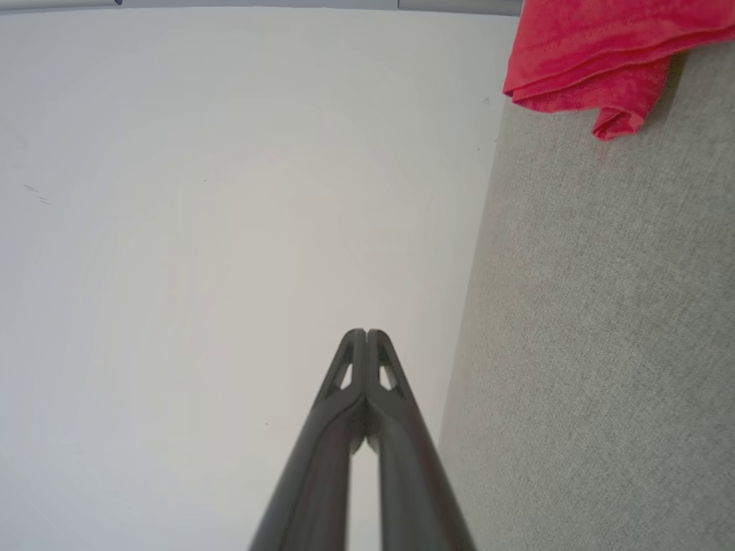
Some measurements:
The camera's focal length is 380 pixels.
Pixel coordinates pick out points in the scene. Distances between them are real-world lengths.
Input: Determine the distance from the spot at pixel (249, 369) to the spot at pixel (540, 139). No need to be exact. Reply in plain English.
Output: Taking depth into account, the spot at pixel (249, 369) and the spot at pixel (540, 139) are 0.59m apart.
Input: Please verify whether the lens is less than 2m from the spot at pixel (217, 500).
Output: yes
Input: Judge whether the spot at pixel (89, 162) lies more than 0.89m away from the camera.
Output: no
